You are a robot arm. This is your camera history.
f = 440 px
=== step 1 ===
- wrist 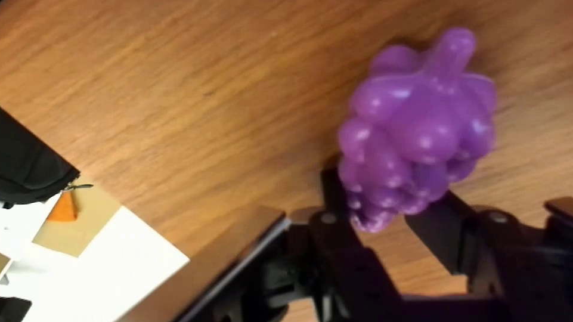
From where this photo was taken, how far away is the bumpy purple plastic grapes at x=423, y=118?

around 0.119 m

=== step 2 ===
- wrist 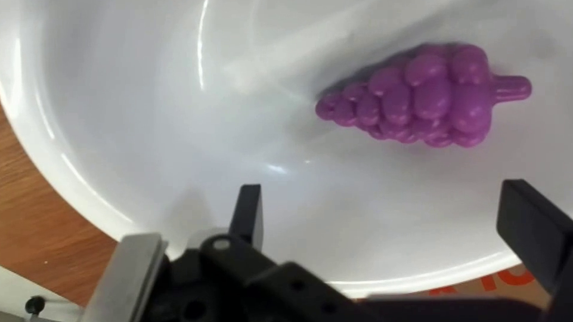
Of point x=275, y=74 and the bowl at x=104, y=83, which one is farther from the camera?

point x=275, y=74

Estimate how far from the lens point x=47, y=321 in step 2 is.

around 2.226 m

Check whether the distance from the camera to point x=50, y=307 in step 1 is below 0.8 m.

no

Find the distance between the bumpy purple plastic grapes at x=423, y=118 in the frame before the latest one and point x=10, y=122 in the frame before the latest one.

around 0.799 m

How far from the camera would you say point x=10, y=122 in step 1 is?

around 0.745 m

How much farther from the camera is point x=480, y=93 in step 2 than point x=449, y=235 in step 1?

0.026 m

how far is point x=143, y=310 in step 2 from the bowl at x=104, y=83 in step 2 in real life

around 0.091 m

